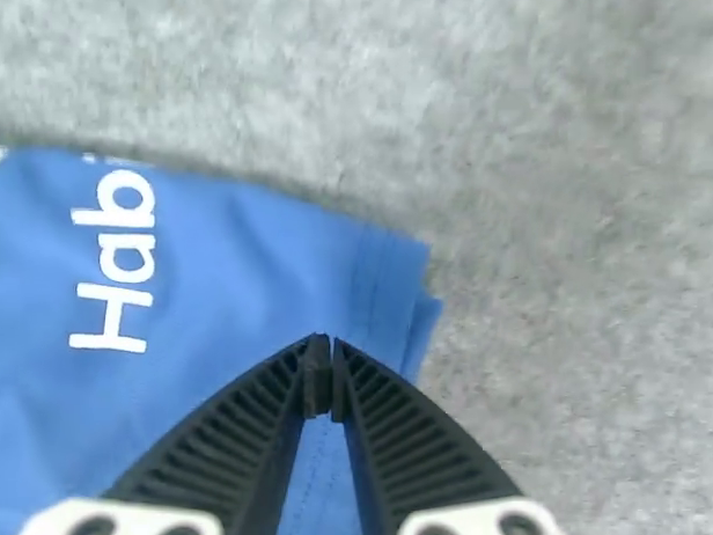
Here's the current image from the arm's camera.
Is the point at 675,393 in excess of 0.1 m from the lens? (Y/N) Y.
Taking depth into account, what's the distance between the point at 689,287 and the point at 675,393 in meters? 0.04 m.
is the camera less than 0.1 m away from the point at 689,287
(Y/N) N.
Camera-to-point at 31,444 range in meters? 0.14 m.
